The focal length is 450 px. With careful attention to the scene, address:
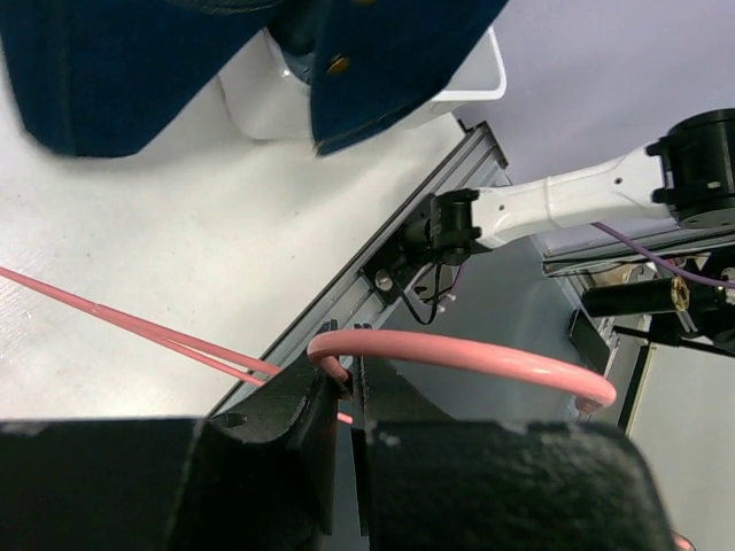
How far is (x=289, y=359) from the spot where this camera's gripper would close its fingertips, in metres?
0.404

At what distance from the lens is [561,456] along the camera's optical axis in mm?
32

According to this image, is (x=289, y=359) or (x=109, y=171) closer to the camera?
(x=109, y=171)

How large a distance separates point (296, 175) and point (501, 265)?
1.347 feet

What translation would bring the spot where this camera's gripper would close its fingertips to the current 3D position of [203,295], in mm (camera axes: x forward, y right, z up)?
(338, -169, 1)

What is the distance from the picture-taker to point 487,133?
834 millimetres

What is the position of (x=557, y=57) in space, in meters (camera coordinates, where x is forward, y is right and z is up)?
(0.674, 0.290, 0.336)

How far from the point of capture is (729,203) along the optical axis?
38.3 centimetres

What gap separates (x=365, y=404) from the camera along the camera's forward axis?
82mm

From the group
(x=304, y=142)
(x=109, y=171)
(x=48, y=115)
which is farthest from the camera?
(x=304, y=142)

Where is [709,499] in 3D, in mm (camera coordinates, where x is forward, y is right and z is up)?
(2009, 1546, -986)

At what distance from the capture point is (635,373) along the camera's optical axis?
2.618 metres

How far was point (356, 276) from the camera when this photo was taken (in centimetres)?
61.3

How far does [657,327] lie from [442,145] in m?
1.208

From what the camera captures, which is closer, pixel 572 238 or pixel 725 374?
pixel 572 238

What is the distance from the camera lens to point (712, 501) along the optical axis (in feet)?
6.570

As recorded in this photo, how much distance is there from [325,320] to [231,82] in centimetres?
29.7

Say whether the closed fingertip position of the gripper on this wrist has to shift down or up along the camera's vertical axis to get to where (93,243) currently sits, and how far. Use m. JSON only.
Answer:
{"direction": "up", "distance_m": 0.053}

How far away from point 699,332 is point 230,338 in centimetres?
147.9

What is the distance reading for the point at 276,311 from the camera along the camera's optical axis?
535 millimetres

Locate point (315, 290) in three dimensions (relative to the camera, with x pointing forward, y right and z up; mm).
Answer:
(570, -63, -13)

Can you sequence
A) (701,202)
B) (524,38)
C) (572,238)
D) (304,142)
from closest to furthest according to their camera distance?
1. (701,202)
2. (304,142)
3. (524,38)
4. (572,238)

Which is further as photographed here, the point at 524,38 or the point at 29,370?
the point at 524,38

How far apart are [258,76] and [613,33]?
1.632ft

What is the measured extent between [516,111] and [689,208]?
16.93 inches

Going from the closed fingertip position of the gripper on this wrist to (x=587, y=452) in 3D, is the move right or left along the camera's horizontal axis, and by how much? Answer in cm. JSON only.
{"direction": "right", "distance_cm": 2.1}

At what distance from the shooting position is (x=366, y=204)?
0.641m
